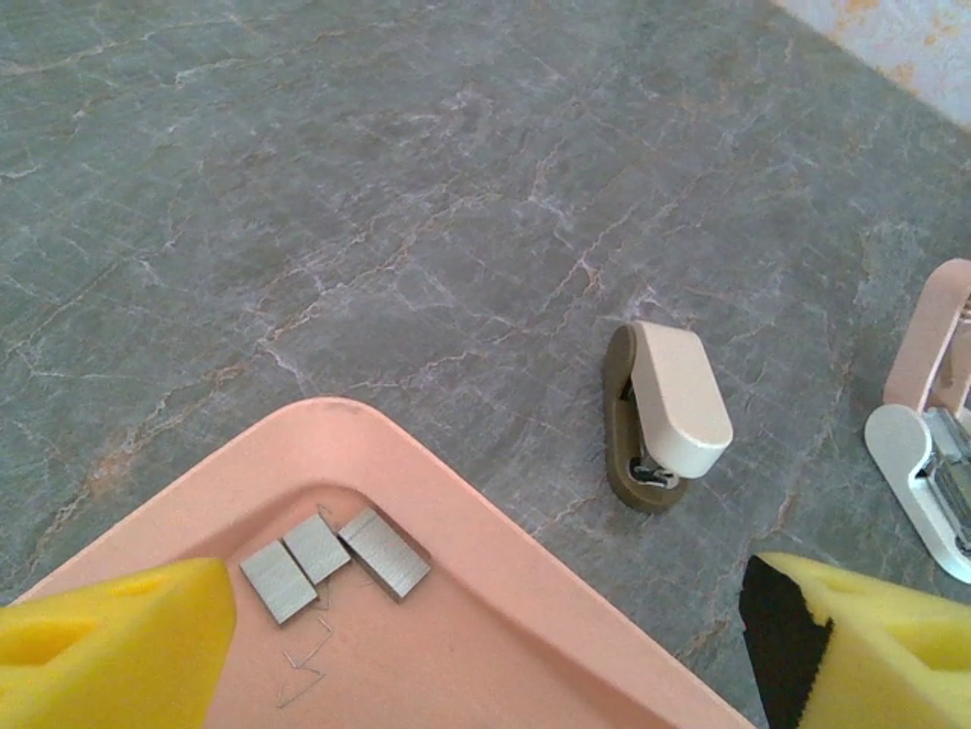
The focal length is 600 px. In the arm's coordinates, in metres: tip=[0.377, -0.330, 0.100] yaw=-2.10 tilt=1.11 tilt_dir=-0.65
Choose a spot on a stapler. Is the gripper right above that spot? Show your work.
Stapler: pixel (669, 426)
Spot straight below the gripper: (419, 679)
Gap right in the picture ≈ 0.065 m
Gap up in the picture ≈ 0.063 m
Picture right, in the arm's axes = (cos(yaw), sin(yaw)) = (cos(-2.10), sin(-2.10)) = (-0.505, -0.863)
Picture up, in the arm's axes = (-sin(yaw), cos(yaw)) = (0.863, -0.505)
Move = gap right × picture right + gap up × picture up = 0.065 × (-0.505, -0.863) + 0.063 × (0.863, -0.505) = (0.022, -0.088) m
Target = tip + move = (0.377, -0.330) + (0.022, -0.088) = (0.399, -0.418) m
Length of the move = √(0.022² + (-0.088)²) = 0.091 m
Lined up (within 0.02 m)? 0.091 ≥ 0.02, so no
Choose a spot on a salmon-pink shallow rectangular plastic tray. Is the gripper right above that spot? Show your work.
Salmon-pink shallow rectangular plastic tray: pixel (501, 641)
Spot straight below the gripper: (419, 679)
Gap right in the picture ≈ 0.022 m
Gap up in the picture ≈ 0.010 m
Picture right, in the arm's axes = (cos(yaw), sin(yaw)) = (cos(-2.10), sin(-2.10)) = (-0.505, -0.863)
Picture up, in the arm's axes = (-sin(yaw), cos(yaw)) = (0.863, -0.505)
Move = gap right × picture right + gap up × picture up = 0.022 × (-0.505, -0.863) + 0.010 × (0.863, -0.505) = (-0.002, -0.024) m
Target = tip + move = (0.377, -0.330) + (-0.002, -0.024) = (0.375, -0.354) m
Length of the move = √((-0.002)² + (-0.024)²) = 0.024 m
Lined up (within 0.02 m)? 0.024 ≥ 0.02, so no
